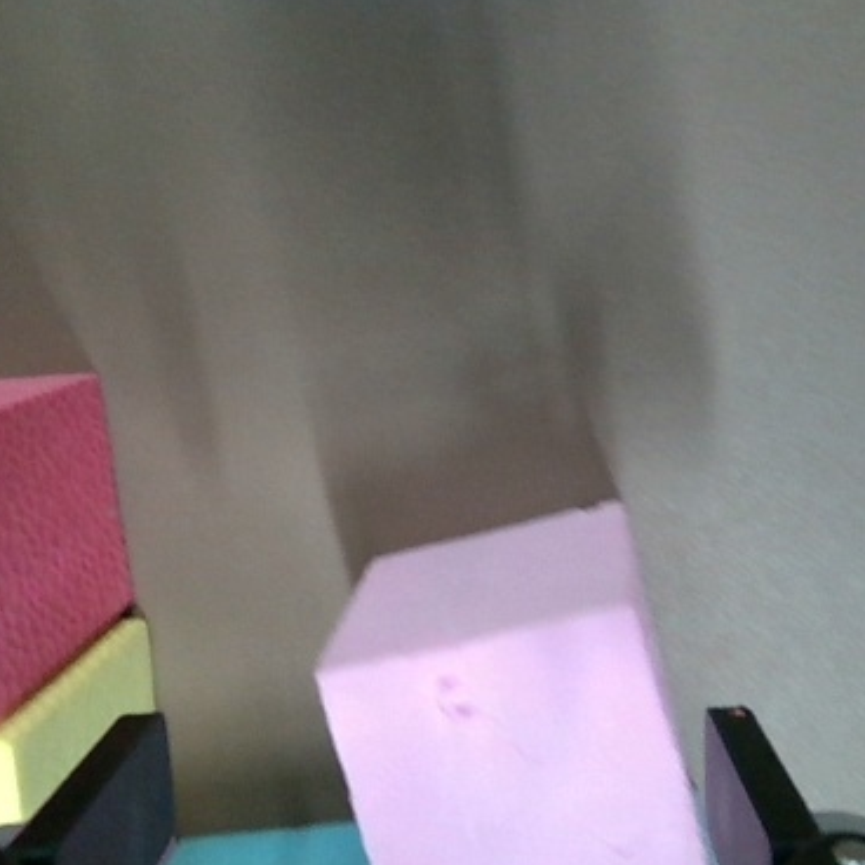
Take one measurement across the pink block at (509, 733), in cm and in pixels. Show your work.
Real size ≈ 5.7 cm
Endpoints: (346, 772), (662, 697)
Size in the image = sqrt((662 - 346)^2 + (772 - 697)^2) = 325 px
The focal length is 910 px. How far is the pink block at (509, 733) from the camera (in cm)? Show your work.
Depth = focal length * real size / size in the image = 910 * 5.7 / 325 = 16.0 cm
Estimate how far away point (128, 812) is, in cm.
13.1
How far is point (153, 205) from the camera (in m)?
0.216
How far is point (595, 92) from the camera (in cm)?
20.2
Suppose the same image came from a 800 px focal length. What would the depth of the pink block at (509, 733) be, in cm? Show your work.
Depth = focal length * real size / size in the image = 800 * 5.7 / 325 = 14.0 cm
